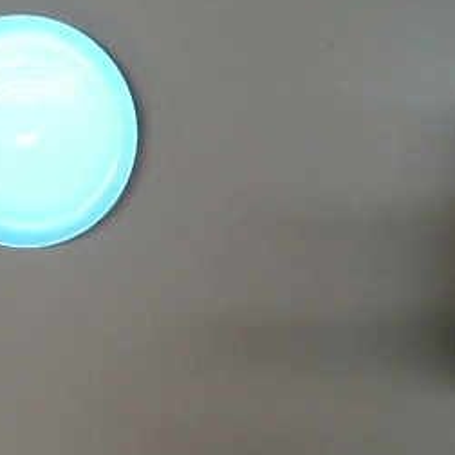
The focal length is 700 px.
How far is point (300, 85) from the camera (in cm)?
56.8
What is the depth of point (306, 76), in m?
0.567
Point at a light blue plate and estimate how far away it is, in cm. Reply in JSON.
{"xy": [20, 107], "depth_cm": 57.1}
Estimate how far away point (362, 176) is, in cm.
58.1
